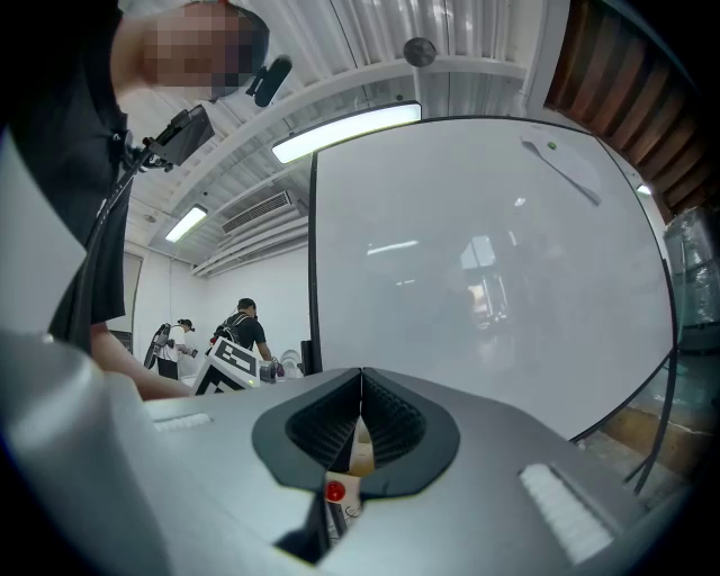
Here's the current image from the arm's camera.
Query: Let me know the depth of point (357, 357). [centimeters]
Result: 30.1
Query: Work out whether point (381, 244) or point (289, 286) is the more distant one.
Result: point (289, 286)
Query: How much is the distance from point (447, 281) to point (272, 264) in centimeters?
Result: 283.2
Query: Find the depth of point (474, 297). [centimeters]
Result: 26.9
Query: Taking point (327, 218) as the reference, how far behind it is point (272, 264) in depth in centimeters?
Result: 220.9
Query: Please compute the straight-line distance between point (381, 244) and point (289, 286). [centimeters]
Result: 234.7
